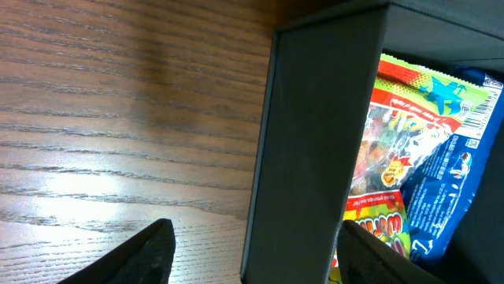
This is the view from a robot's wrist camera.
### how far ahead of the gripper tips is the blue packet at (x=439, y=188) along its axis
9.1 centimetres

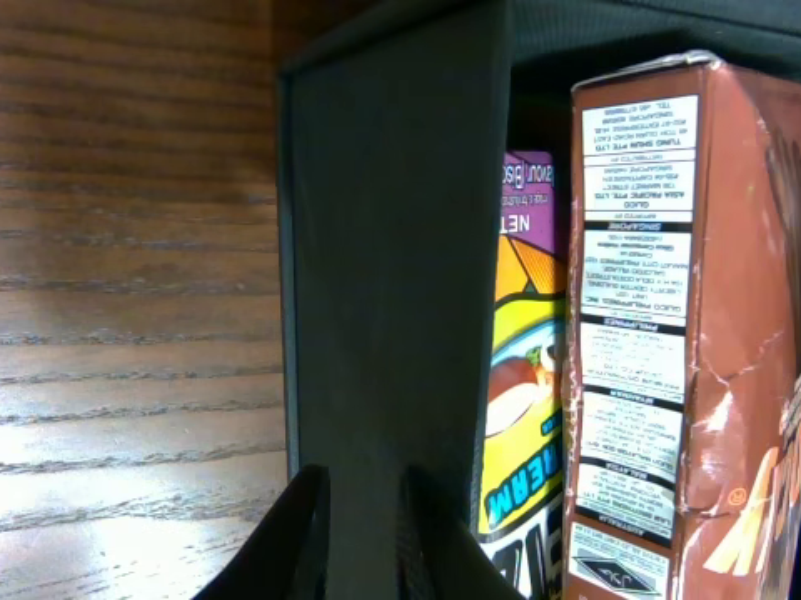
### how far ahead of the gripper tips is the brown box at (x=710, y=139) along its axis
1.7 centimetres

